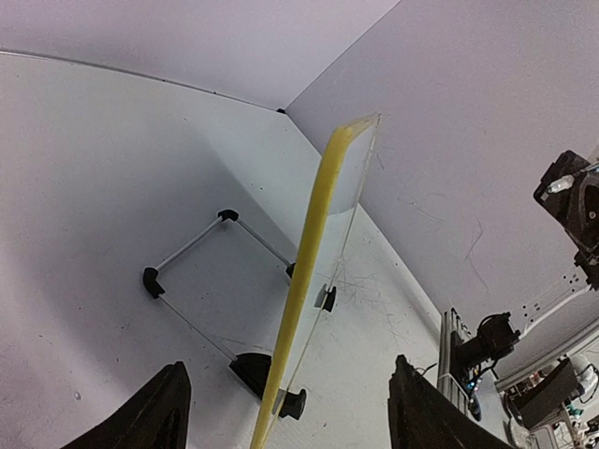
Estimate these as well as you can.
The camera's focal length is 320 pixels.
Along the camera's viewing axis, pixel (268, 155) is 59 centimetres out.
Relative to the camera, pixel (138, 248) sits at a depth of 25 centimetres.
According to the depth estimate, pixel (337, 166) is 9 centimetres from the camera.
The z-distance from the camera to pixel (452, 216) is 76 centimetres.
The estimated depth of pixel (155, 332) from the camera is 21 centimetres.
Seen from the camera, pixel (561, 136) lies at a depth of 59 centimetres.
